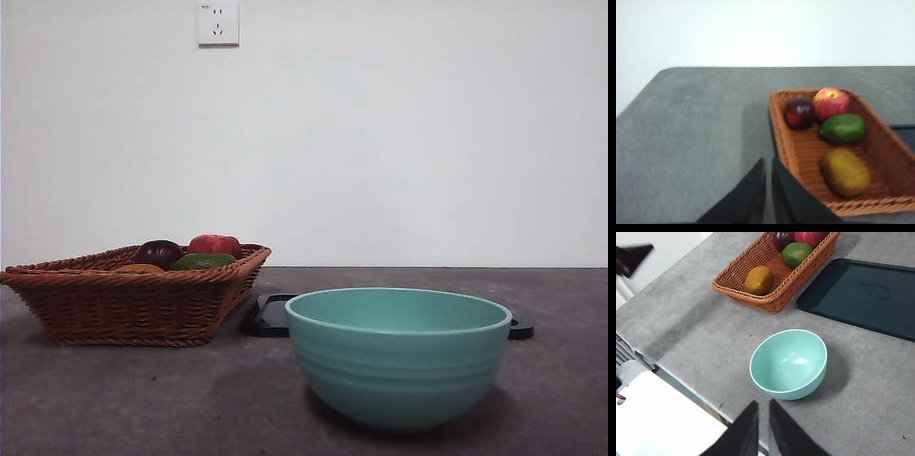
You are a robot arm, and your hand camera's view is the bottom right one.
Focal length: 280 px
Query: Estimate the camera's range to the bowl seen at (789,364). (in cm) Digits only.
Result: 47.5
Query: Range to the whole tray seen at (883,296) (cm)? Digits only.
Result: 50.8
Query: Looking at this photo, is point (800,421) or point (665,318) farther from where the picture was taken?
Result: point (665,318)
Query: How far does point (848,428) lie from the point of view of this shot (cm)? Digits only.
Result: 38.0
Query: Point (829,243) — depth (cm)? Digits only.
Result: 59.9
